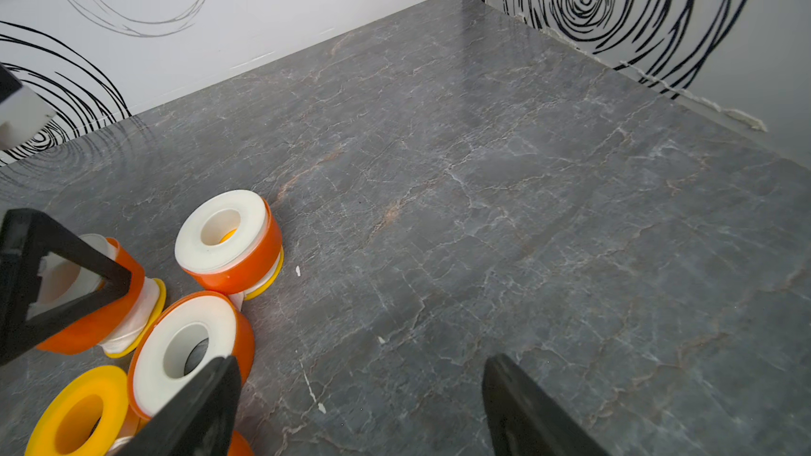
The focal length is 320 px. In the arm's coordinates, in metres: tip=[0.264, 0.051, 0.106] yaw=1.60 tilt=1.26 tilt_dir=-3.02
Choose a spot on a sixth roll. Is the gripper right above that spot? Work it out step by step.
Sixth roll: at (111, 314)
Where the gripper would land: (415, 437)
Gap right in the image ≈ -0.188 m
Gap up in the image ≈ 0.063 m
Image right, in the arm's axes = (cos(yaw), sin(yaw)) = (cos(1.60), sin(1.60)) = (-0.029, 1.000)
Image up, in the arm's axes = (-sin(yaw), cos(yaw)) = (-1.000, -0.029)
Move = gap right · image right + gap up · image up = -0.188 · (-0.029, 1.000) + 0.063 · (-1.000, -0.029) = (-0.058, -0.190) m
Target = tip + move = (0.264, 0.051) + (-0.058, -0.190) = (0.206, -0.139) m
Length of the move = √((-0.058)² + (-0.190)²) = 0.199 m
Lined up (within 0.02 m)? 0.199 ≥ 0.02, so no
